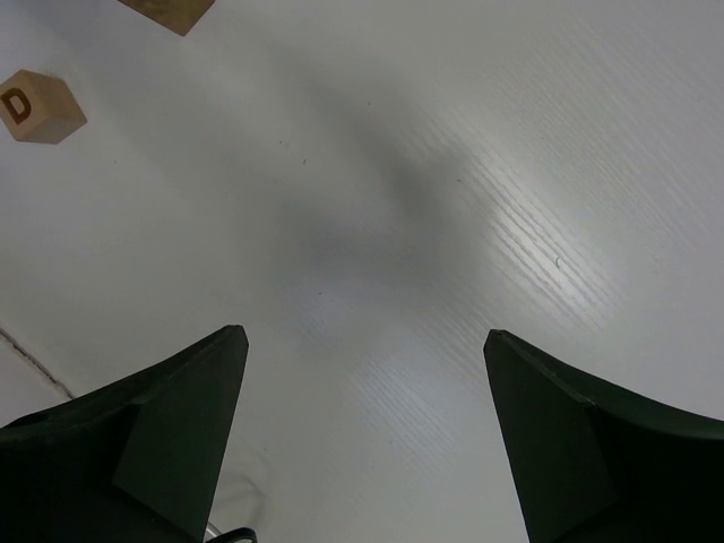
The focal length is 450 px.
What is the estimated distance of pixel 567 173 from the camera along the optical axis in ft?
0.80

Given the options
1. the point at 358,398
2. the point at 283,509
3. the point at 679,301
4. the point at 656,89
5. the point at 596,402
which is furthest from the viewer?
the point at 283,509

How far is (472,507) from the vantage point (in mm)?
299

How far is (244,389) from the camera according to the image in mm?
306

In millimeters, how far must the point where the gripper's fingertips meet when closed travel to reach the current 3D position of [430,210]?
132

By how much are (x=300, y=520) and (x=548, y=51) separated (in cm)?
34.3

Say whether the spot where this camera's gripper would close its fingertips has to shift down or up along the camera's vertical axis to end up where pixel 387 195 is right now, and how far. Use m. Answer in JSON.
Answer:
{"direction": "up", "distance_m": 0.070}

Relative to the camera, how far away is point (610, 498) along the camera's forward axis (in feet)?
0.24

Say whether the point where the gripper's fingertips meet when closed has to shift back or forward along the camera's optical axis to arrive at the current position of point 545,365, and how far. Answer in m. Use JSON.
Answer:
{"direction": "back", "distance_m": 0.042}

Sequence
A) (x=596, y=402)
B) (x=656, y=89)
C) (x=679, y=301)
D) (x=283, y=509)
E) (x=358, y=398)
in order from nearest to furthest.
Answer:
(x=596, y=402) < (x=656, y=89) < (x=679, y=301) < (x=358, y=398) < (x=283, y=509)

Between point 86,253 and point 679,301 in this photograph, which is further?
point 86,253

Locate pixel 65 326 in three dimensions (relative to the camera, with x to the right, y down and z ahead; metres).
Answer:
(-0.220, 0.036, 0.318)

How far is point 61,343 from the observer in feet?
1.05

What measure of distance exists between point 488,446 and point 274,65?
269mm

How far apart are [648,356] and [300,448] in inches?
9.06

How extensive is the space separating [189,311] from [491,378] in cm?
22.4

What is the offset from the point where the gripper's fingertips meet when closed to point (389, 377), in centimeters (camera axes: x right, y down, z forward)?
(1.5, 4.3, 13.8)

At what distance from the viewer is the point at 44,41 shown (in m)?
0.27

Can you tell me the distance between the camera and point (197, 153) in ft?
0.90

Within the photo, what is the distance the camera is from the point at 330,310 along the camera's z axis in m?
0.28

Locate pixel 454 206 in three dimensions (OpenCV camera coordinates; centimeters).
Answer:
(4.9, -4.1, 25.8)

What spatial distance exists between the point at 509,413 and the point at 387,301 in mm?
156

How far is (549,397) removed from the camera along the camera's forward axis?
98mm

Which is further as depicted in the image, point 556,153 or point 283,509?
point 283,509

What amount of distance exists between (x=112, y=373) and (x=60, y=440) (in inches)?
11.80

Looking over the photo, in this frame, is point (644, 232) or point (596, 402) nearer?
point (596, 402)

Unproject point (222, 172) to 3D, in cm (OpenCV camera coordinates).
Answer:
(-9.2, -6.5, 27.5)
